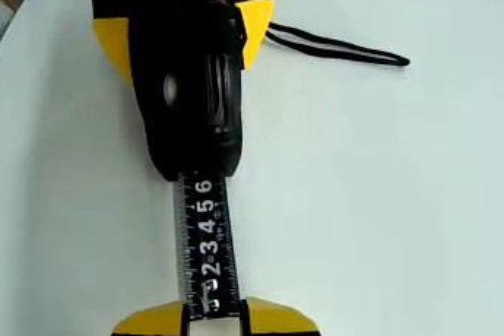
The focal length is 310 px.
[INFO] the black tape measure at (208, 257) width: 2.3 cm
[INFO] the black tape measure at (208, 257) distance from viewpoint: 12.9 cm
